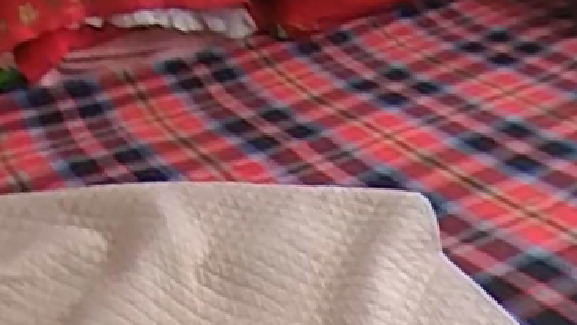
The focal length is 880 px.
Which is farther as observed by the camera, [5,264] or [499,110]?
[499,110]

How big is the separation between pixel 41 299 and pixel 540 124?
0.838 metres

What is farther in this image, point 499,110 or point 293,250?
point 499,110

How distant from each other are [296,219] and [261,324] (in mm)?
182

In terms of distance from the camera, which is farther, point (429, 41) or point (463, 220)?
point (429, 41)

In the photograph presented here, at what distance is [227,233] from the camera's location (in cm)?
117.4

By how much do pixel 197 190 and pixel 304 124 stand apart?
320 mm

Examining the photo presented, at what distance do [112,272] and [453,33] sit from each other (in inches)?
38.19

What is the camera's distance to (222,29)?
1766 millimetres

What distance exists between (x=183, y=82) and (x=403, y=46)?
0.449m

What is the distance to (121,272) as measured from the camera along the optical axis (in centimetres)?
109.4

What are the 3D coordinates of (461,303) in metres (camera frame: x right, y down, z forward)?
(0.212, 0.173, 1.062)

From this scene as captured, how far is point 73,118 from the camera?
158.4 centimetres

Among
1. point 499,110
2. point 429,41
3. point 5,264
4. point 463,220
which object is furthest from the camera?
point 429,41

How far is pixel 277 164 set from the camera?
1418 mm

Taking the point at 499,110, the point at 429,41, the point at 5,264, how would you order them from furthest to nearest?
the point at 429,41
the point at 499,110
the point at 5,264

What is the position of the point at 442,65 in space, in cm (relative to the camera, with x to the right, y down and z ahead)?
(30.0, -18.9, 169.4)

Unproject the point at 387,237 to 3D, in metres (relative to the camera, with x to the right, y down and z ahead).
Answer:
(0.131, 0.100, 1.148)

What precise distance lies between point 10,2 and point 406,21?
78.1 centimetres

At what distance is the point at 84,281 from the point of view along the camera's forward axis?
1116 mm

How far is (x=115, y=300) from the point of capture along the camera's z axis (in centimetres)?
106.7

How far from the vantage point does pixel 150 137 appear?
60.42 inches

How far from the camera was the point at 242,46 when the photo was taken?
1.771 m
